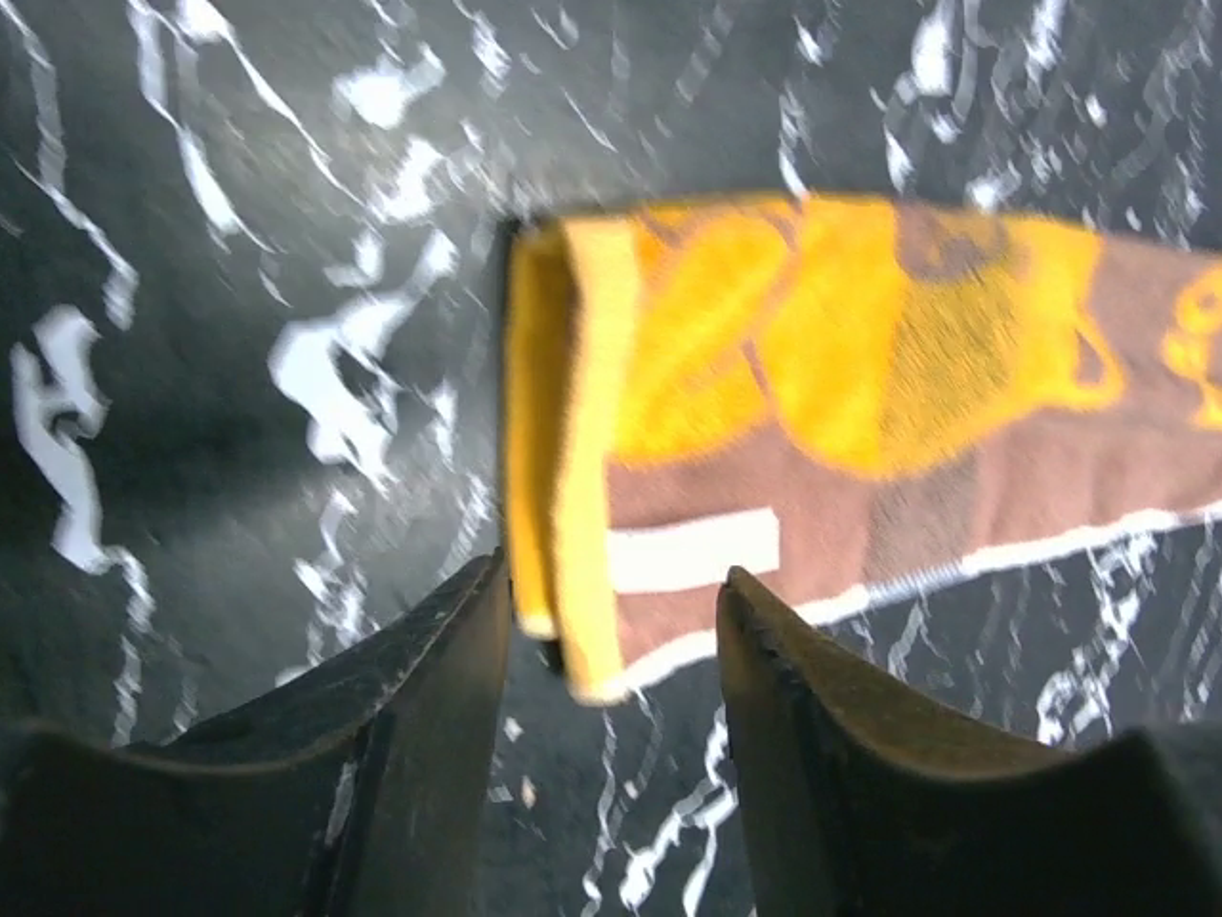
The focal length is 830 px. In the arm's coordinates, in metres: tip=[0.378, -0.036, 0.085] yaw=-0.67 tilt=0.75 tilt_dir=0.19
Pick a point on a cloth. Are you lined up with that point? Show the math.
Cloth: pixel (856, 396)
Where the gripper would land if lowered straight down: (474, 467)
Gap right in the image ≈ 0.115 m
Gap up in the image ≈ 0.005 m
Image right, in the arm's axes = (cos(yaw), sin(yaw)) = (cos(-0.67), sin(-0.67)) = (0.784, -0.621)
Image up, in the arm's axes = (-sin(yaw), cos(yaw)) = (0.621, 0.784)
Move = gap right × image right + gap up × image up = 0.115 × (0.784, -0.621) + 0.005 × (0.621, 0.784) = (0.093, -0.067) m
Target = tip + move = (0.378, -0.036) + (0.093, -0.067) = (0.471, -0.103) m
Distance to move = √(0.093² + (-0.067)²) = 0.115 m
Lined up (within 0.02 m)? 0.115 ≥ 0.02, so no
